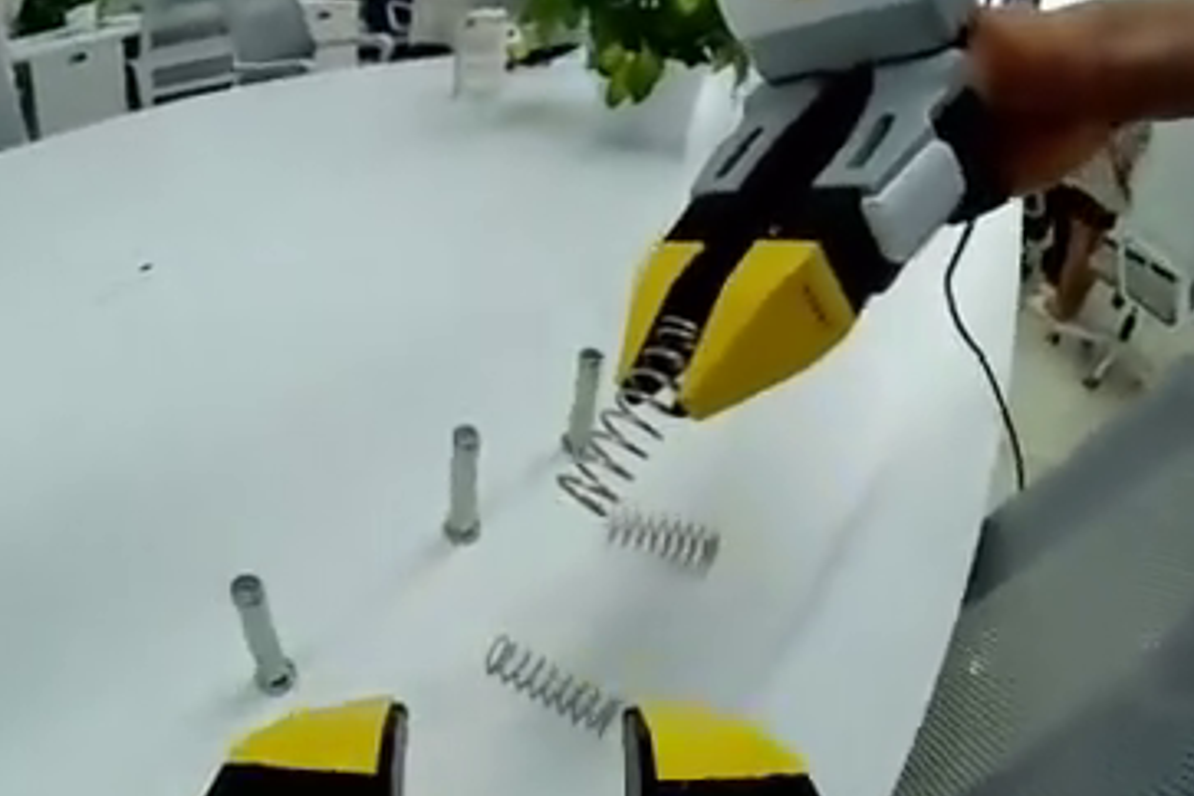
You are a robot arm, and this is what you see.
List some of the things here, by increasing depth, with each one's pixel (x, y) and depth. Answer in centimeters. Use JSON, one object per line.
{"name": "metal bolt", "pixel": [274, 672], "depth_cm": 22.7}
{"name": "metal bolt", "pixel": [462, 524], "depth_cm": 30.2}
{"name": "metal bolt", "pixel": [580, 425], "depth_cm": 35.8}
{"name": "white cup", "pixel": [485, 37], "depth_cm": 96.3}

